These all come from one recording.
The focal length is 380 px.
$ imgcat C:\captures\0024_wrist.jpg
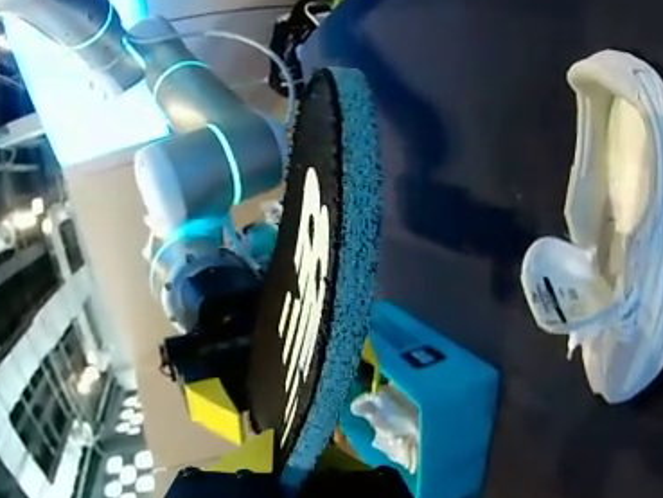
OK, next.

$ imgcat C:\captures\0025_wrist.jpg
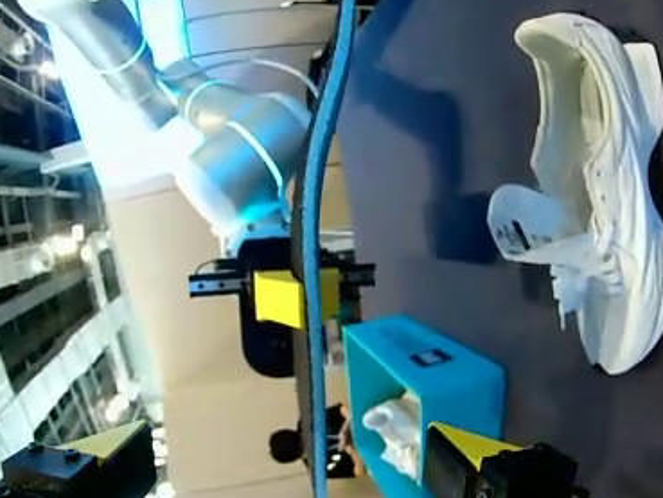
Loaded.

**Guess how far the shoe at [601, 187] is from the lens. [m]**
0.20 meters

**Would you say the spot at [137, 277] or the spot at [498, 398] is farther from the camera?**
the spot at [137, 277]

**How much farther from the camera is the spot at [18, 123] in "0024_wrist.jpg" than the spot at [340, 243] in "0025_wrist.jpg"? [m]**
2.02 meters

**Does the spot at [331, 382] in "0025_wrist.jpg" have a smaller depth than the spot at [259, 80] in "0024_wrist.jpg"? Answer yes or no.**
no

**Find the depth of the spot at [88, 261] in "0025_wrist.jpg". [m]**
5.73 meters

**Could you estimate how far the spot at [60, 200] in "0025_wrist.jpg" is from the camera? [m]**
5.48 meters

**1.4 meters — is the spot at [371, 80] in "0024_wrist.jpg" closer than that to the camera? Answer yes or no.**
yes

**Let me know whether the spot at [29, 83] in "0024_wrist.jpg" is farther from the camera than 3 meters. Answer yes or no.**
no

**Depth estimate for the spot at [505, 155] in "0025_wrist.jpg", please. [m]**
0.43 meters

